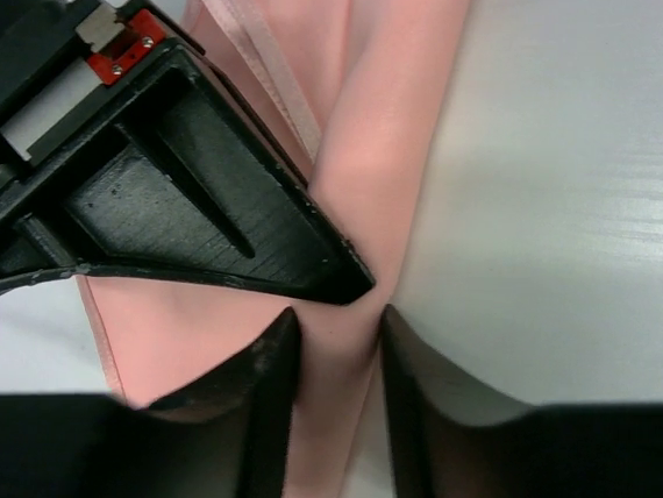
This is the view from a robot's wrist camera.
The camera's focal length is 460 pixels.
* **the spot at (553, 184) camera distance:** 12.7 centimetres
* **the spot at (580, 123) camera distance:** 12.4 centimetres
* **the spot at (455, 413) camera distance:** 6.7 centimetres
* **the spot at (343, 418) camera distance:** 15.2 centimetres
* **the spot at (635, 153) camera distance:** 11.7 centimetres
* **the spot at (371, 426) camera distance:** 15.4 centimetres
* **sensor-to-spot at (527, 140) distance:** 13.2 centimetres
